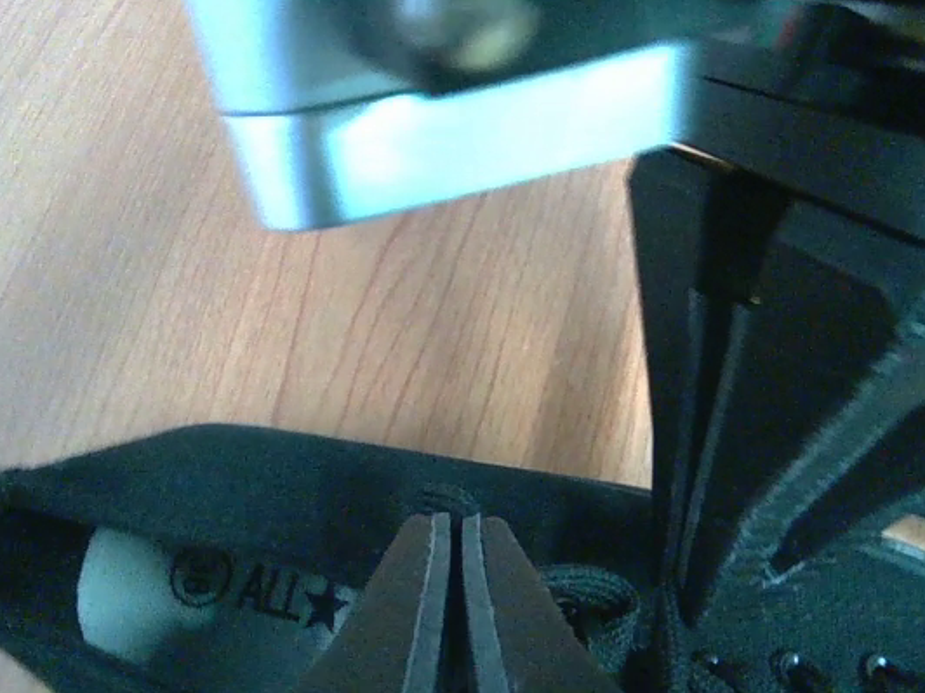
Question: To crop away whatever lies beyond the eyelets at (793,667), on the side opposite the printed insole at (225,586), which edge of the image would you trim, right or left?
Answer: right

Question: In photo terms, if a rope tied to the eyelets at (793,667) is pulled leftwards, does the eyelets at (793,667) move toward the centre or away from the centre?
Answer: toward the centre

